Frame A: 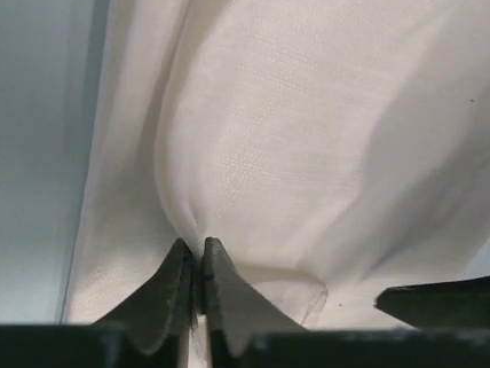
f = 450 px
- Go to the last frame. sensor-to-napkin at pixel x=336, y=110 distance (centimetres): 15.5
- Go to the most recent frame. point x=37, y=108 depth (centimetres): 10.1
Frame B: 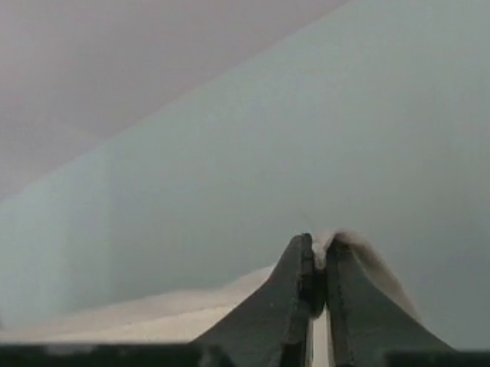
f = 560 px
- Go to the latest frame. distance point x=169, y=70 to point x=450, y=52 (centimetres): 30.6
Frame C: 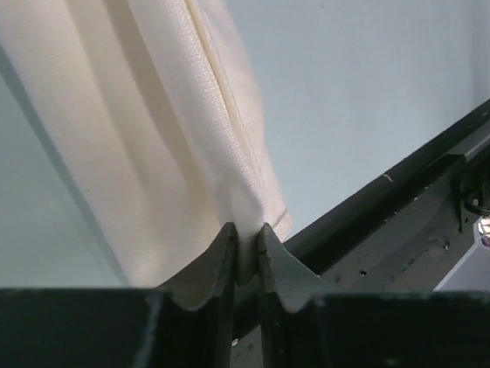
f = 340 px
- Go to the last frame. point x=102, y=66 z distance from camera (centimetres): 15.4
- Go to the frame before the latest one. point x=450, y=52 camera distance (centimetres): 44.5
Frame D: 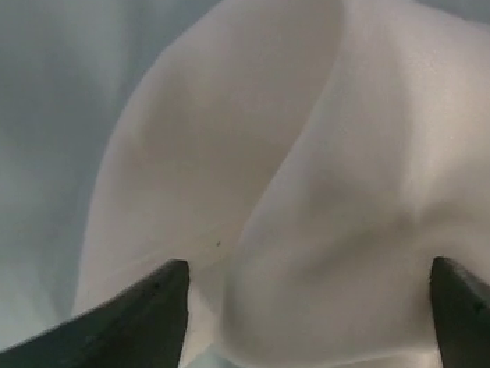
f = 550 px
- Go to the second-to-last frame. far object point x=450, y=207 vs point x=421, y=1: point x=450, y=207
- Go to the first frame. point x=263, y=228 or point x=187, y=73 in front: point x=187, y=73
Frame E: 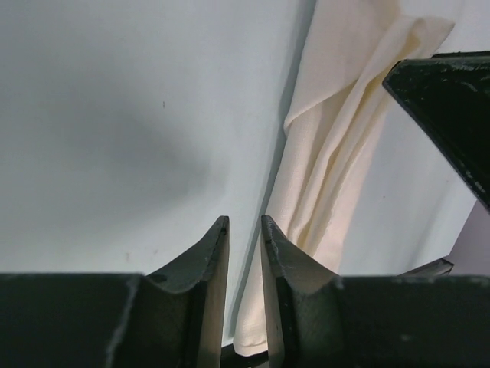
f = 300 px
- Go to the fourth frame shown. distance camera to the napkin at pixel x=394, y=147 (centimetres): 12.7
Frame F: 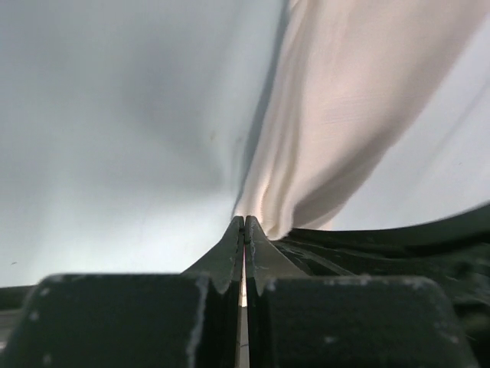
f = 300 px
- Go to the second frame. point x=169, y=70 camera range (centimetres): 62.0
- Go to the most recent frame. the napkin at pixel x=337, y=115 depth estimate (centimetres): 15.6
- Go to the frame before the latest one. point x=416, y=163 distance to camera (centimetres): 36.3
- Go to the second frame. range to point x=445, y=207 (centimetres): 41.6
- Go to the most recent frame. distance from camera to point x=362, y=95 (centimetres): 15.8
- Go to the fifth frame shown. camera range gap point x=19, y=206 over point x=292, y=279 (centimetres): 4.5
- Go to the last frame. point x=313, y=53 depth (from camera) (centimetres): 13.1
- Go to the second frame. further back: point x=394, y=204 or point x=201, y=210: point x=201, y=210
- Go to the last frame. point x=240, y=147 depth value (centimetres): 14.3
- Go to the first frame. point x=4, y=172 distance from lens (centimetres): 10.5
